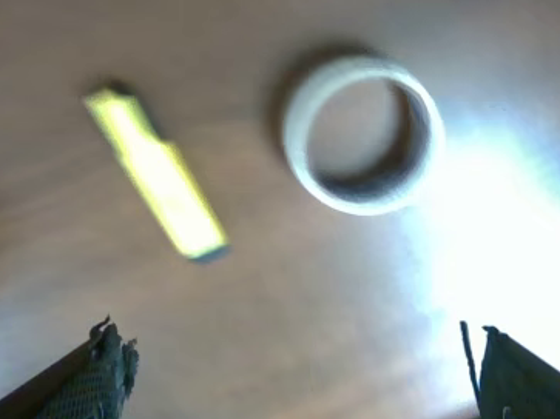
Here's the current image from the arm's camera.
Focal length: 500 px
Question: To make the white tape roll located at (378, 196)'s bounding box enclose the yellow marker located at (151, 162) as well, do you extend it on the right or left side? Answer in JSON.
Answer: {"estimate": "left"}

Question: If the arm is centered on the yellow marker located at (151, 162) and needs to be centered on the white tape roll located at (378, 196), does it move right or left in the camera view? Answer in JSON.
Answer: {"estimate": "right"}

